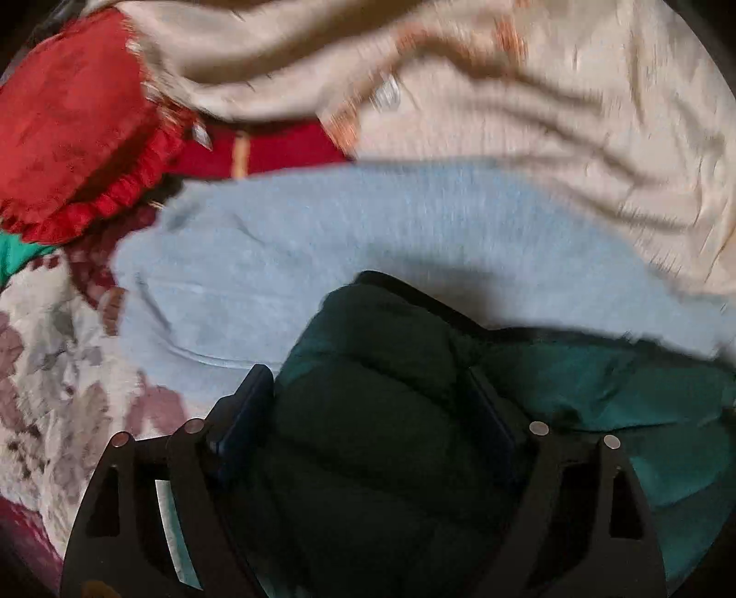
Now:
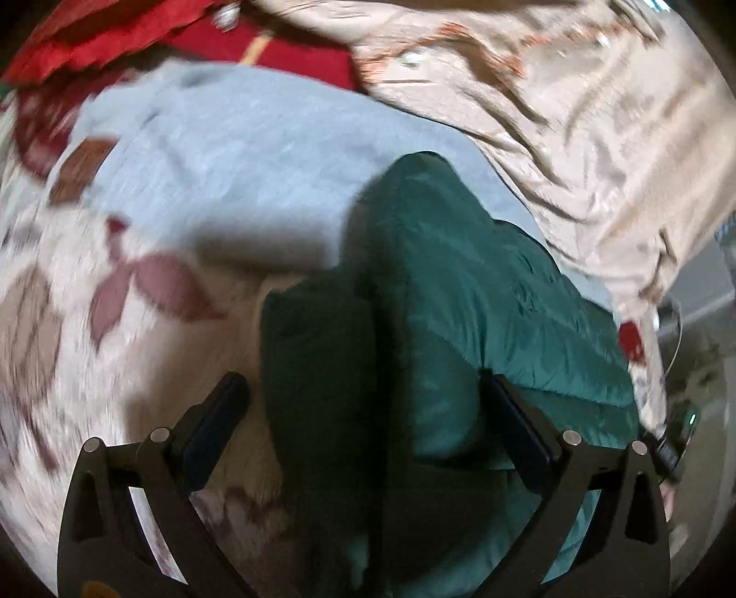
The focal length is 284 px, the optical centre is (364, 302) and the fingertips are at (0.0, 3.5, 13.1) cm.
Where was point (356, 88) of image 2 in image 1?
[342, 159]
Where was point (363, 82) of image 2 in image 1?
[341, 149]
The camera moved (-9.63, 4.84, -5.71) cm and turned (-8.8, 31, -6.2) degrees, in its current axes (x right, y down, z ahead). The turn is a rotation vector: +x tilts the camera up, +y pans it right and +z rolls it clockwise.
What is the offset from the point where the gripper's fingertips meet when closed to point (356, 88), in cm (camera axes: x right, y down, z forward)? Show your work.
Same point in image 1: (342, 159)
Lens distortion: large, but it has little effect on this depth
With the camera's turn undone = (342, 159) rotated by (8.8, -31, 6.2) degrees = (175, 46)
Parallax in x = 175 - 356 = -181 px
Pixels from centre = 175 - 364 = -189 px
Depth = (focal length × move right - pixels from centre × move ahead) / parallax = (284 × (-9.63) - (-189) × (-5.71)) / (-181) = (-2734.92 - 1079.19) / (-181) = -3814.11 / (-181) = 21.1 cm
Right of the camera ≈ -0.8 cm
Down from the camera ≈ -20.1 cm
Offset = (right, down, depth) - fingertips = (-0.8, -20.1, 21.1) - (0.0, 3.5, 13.1) = (-0.8, -23.6, 8.0) cm
Between the fingers? no
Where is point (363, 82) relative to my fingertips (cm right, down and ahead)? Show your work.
Same point in image 1: (341, 149)
Lens distortion: large, but it has little effect on this depth
With the camera's turn undone = (341, 149) rotated by (8.8, -31, 6.2) degrees = (174, 31)
Parallax in x = 174 - 363 = -189 px
Pixels from centre = 174 - 364 = -190 px
Depth = (focal length × move right - pixels from centre × move ahead) / parallax = (284 × (-9.63) - (-190) × (-5.71)) / (-189) = (-2734.92 - 1084.9) / (-189) = -3819.82 / (-189) = 20.2 cm
Right of the camera ≈ -0.1 cm
Down from the camera ≈ -20.1 cm
Offset = (right, down, depth) - fingertips = (-0.1, -20.1, 20.2) - (0.0, 3.5, 13.1) = (-0.1, -23.6, 7.1) cm
Between the fingers? no
